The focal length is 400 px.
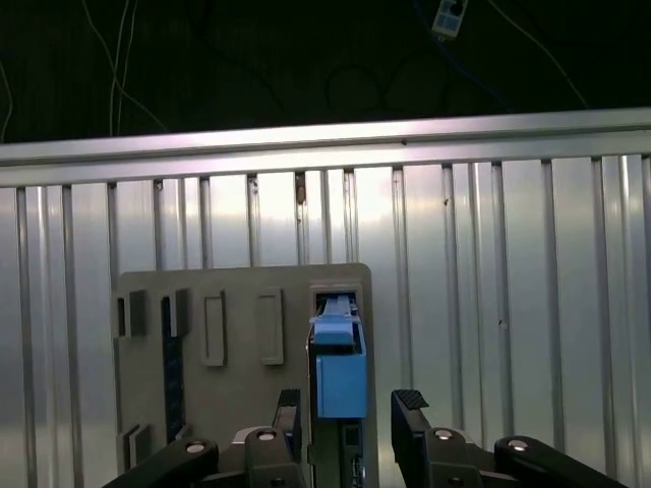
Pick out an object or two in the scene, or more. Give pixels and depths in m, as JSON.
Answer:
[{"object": "disk", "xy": [340, 374], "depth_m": 0.168}]

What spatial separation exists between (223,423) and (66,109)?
4.124 ft

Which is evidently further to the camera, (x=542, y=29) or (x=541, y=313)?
(x=542, y=29)

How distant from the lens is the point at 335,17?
115.4 centimetres

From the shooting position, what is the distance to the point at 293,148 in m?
0.333

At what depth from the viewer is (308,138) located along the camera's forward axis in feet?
1.081

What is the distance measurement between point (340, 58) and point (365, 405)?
3.816 ft

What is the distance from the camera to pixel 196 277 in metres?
0.325

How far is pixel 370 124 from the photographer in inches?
12.88

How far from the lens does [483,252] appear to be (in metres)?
0.325

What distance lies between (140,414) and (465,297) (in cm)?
28.1

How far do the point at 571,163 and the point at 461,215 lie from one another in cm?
9.7

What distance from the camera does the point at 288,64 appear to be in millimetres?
1163

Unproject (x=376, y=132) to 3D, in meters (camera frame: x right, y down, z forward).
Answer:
(0.043, -0.095, 0.326)

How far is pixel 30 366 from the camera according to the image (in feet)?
1.109

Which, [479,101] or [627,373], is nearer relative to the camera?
[627,373]

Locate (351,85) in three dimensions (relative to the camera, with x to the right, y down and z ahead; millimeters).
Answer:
(80, -471, 1154)

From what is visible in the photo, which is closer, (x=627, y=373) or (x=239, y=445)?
(x=239, y=445)
